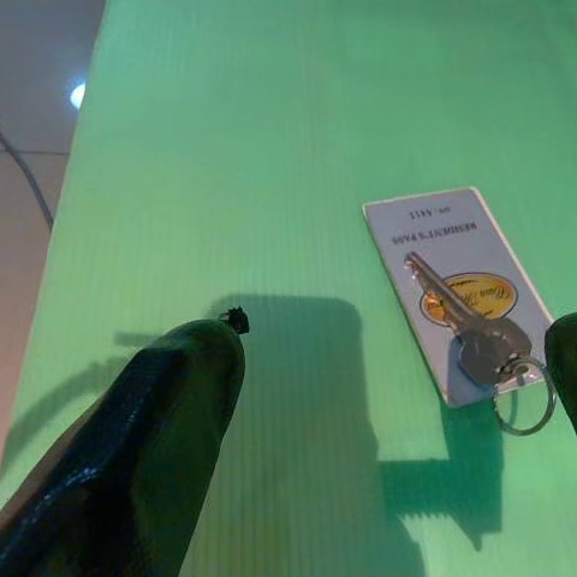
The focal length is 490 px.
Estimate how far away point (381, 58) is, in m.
0.235
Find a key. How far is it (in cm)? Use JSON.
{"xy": [492, 341], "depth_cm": 16.5}
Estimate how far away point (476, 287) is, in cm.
17.6
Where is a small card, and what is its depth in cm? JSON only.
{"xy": [448, 227], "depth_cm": 19.0}
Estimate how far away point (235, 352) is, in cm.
9.7
